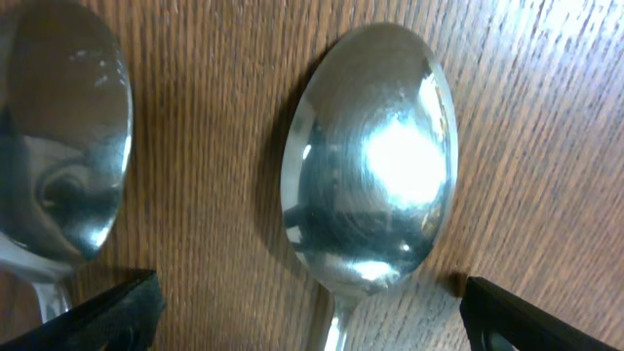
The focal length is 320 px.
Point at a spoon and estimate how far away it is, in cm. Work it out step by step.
Location: (369, 162)
Edge pixels: (369, 26), (369, 295)
Size in pixels = 295 - 26 = 269 px
Real size ≈ 6.7 cm
Depth = focal length * real size / size in pixels = 320 * 6.7 / 269 = 8.0 cm
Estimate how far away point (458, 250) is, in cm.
9.4
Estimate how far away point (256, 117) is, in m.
0.08
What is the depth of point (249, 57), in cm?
7.5
